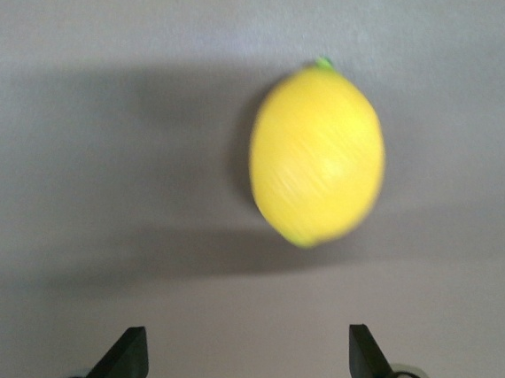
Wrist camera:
Input: How much should the claw move across and up or down to aim at the lemon?
A: 1.2 inches to the right, 3.3 inches down B: 1.2 inches to the right, 3.3 inches up C: 1.2 inches to the left, 3.3 inches down D: 1.2 inches to the left, 3.3 inches up
Output: B
Input: Camera-to-lemon range?
A: 5.5 inches B: 3.2 inches
Output: A
